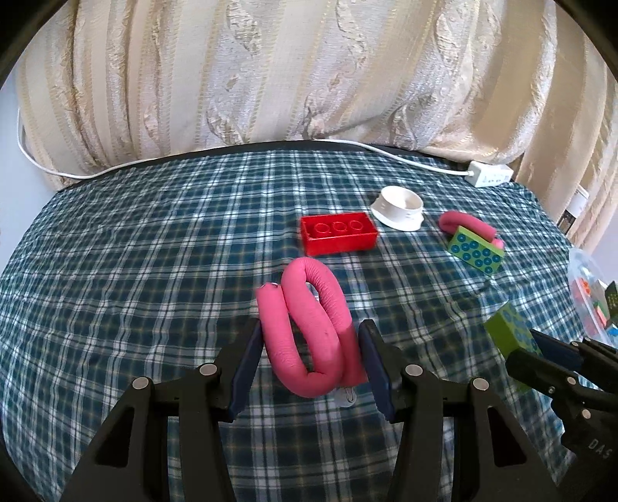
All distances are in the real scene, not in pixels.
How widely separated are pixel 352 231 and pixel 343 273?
0.128ft

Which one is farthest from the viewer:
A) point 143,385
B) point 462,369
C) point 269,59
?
point 269,59

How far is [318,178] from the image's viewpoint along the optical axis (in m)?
0.304

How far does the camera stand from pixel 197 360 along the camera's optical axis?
0.451 feet

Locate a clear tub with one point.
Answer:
(591, 297)

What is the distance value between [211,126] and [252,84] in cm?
10.5

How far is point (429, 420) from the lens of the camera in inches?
2.02

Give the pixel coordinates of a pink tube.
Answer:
(305,328)

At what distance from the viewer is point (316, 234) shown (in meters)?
0.201

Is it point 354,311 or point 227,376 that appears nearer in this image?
point 227,376

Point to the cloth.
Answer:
[155,270]

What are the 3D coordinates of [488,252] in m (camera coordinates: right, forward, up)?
(0.181, 0.192, 0.010)

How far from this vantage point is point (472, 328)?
0.514 feet

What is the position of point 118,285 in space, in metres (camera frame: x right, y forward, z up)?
(-0.180, 0.170, -0.022)

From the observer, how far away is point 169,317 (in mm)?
157

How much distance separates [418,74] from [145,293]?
1.444 feet

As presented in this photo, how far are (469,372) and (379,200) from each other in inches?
7.81

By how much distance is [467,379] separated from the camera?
132mm

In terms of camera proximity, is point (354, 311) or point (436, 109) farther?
point (436, 109)

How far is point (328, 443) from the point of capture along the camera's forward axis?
0.352 feet
